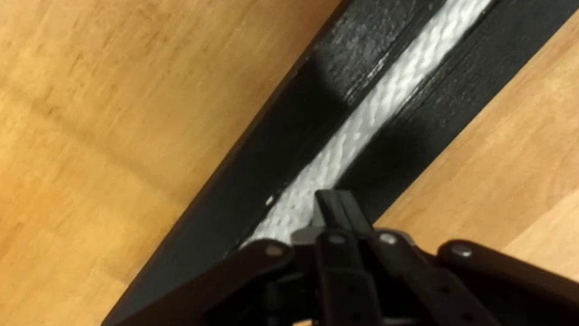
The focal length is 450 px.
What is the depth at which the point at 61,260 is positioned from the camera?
0.830 feet

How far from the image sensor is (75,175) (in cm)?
23.3

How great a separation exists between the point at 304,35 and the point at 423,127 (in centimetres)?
7.5

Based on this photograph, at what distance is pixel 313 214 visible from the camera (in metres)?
0.171

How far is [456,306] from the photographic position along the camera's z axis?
0.093 meters

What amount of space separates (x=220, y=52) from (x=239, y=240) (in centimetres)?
9.1

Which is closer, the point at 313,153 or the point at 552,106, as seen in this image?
the point at 313,153

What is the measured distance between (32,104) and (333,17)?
155 millimetres

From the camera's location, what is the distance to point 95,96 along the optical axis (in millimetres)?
218

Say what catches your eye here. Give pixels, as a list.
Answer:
- white cord [389,95]

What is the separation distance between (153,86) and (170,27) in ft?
0.099

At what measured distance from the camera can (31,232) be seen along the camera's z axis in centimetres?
24.4

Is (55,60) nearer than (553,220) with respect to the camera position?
Yes

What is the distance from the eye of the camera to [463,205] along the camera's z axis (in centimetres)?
26.2

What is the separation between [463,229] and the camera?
0.269 meters

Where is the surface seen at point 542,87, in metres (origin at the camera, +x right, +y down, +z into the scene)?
(0.128, -0.038, 0.238)

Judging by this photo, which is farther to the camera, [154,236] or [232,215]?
[154,236]

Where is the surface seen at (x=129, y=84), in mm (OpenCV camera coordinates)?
(-79, -39, 217)
